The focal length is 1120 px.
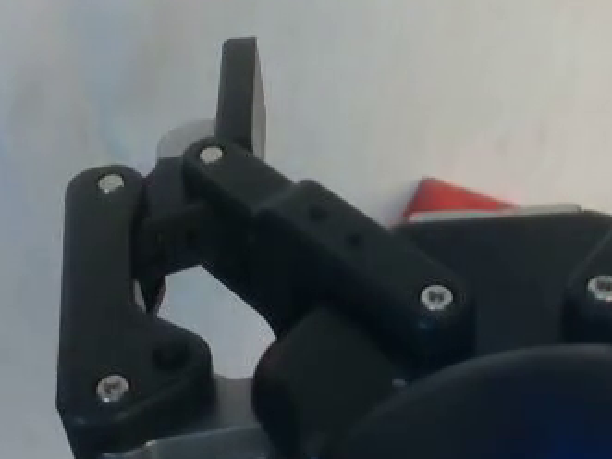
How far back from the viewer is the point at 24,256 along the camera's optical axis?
458 mm

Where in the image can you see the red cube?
(465,198)

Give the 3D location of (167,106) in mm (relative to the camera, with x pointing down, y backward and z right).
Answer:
(-46, -417, -51)

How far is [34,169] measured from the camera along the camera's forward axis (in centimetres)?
43.2

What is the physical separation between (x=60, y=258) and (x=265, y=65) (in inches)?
4.84

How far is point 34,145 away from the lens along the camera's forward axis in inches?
16.71

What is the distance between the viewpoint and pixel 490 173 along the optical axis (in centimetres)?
44.2

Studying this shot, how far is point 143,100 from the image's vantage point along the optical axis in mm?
414

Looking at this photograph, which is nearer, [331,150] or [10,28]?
[10,28]

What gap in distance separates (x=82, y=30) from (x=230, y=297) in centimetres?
13.5

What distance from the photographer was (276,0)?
0.392 metres

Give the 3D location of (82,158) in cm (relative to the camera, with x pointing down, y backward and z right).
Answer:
(-2.7, -42.9, -8.5)

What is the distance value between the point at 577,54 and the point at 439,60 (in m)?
0.051

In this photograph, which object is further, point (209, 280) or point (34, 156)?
point (209, 280)

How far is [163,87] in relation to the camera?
0.412 metres

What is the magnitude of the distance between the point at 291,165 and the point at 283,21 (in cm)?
6.3

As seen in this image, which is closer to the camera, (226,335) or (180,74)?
(180,74)

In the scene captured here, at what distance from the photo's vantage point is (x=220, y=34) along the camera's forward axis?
399 millimetres
